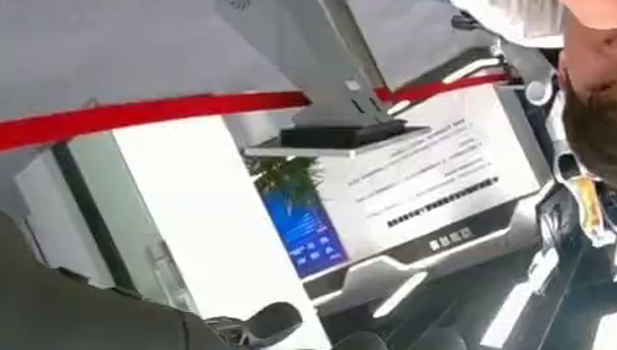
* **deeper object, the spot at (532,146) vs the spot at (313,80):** the spot at (532,146)
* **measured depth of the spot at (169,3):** 2.54m
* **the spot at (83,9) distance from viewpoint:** 2.30m
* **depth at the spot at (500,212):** 6.41m
